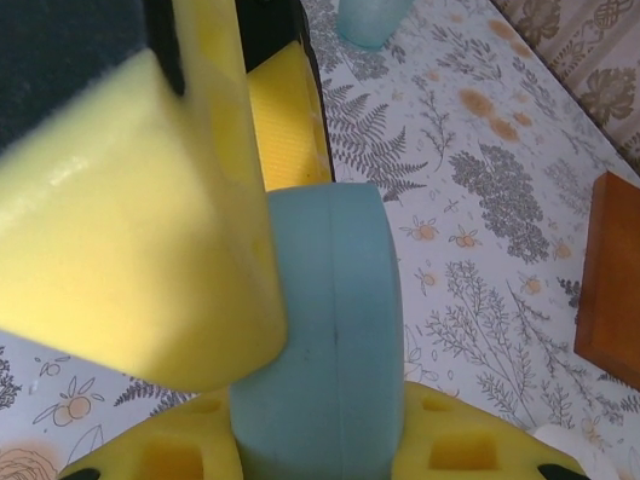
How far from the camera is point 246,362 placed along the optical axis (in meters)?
0.062

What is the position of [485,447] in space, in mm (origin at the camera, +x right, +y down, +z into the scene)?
(24, 30, 68)

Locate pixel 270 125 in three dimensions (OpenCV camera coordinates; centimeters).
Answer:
(-1.2, -2.8, 11.4)

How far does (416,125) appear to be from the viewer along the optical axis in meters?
0.442

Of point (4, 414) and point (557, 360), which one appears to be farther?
point (557, 360)

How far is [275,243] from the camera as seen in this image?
64 mm

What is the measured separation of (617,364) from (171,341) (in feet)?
1.232

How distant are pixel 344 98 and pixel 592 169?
0.273 metres

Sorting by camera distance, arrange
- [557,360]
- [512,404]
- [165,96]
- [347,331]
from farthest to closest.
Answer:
[557,360], [512,404], [347,331], [165,96]

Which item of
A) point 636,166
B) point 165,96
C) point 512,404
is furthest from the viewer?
point 636,166

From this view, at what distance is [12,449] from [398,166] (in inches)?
12.78

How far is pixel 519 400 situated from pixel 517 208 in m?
0.176

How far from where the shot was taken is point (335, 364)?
0.062m

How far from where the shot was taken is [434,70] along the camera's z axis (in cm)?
50.3

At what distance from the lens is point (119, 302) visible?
0.049m

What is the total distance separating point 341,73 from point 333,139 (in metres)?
0.094

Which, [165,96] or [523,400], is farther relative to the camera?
[523,400]

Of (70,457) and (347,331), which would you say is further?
(70,457)

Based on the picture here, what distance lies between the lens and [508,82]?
53.7cm

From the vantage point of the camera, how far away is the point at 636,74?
515mm

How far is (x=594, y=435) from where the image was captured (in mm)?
318

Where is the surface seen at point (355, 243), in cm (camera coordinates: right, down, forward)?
(0.5, 0.0, 6.5)

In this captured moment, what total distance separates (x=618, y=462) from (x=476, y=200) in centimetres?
21.4
